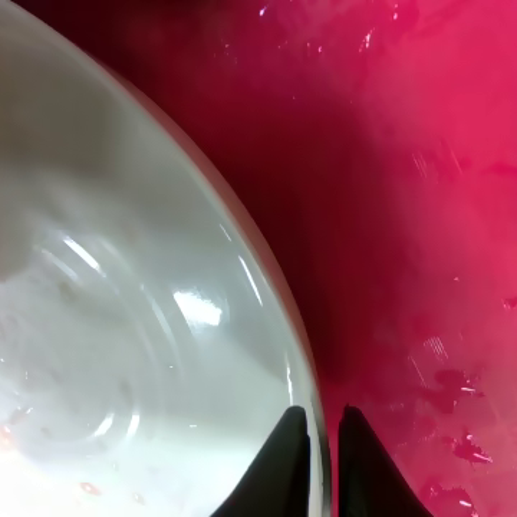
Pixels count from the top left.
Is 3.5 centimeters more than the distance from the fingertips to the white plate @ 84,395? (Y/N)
N
